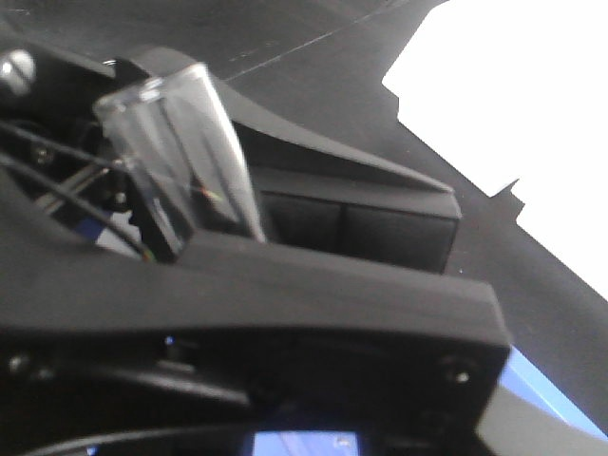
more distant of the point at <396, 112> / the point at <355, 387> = point at <396, 112>
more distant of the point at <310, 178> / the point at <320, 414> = point at <310, 178>
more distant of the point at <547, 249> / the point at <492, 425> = point at <547, 249>
